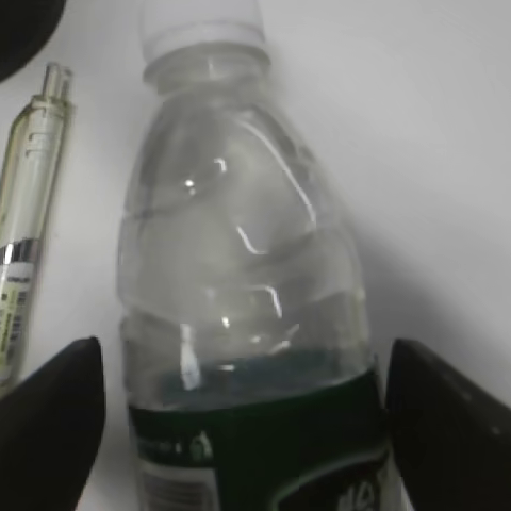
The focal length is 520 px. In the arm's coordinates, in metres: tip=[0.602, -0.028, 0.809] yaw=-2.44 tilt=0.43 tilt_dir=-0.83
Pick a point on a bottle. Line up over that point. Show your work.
Bottle: at (250, 375)
Going straight down, the gripper lands at: (243, 391)
Gap right in the picture ≈ 0.002 m
Gap up in the picture ≈ 0.007 m
Picture right, in the arm's axes = (cos(yaw), sin(yaw)) = (cos(-2.44), sin(-2.44)) = (-0.764, -0.645)
Picture up, in the arm's axes = (-sin(yaw), cos(yaw)) = (0.645, -0.764)
Move = gap right * picture right + gap up * picture up = 0.002 * (-0.764, -0.645) + 0.007 * (0.645, -0.764) = (0.003, -0.007) m
Target = tip + move = (0.602, -0.028) + (0.003, -0.007) = (0.605, -0.035) m
Distance to move = sqrt(0.003^2 + (-0.007)^2) = 0.008 m
Lined up to begin with (within 0.02 m)? 0.008 < 0.02, so yes
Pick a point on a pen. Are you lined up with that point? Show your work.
Pen: at (37, 130)
Going straight down, the gripper lands at: (243, 391)
Gap right in the picture ≈ -0.060 m
Gap up in the picture ≈ 0.067 m
Picture right, in the arm's axes = (cos(yaw), sin(yaw)) = (cos(-2.44), sin(-2.44)) = (-0.764, -0.645)
Picture up, in the arm's axes = (-sin(yaw), cos(yaw)) = (0.645, -0.764)
Move = gap right * picture right + gap up * picture up = -0.060 * (-0.764, -0.645) + 0.067 * (0.645, -0.764) = (0.089, -0.012) m
Target = tip + move = (0.602, -0.028) + (0.089, -0.012) = (0.691, -0.040) m
Distance to move = sqrt(0.089^2 + (-0.012)^2) = 0.090 m
Lined up (within 0.02 m)? 0.090 >= 0.02, so no
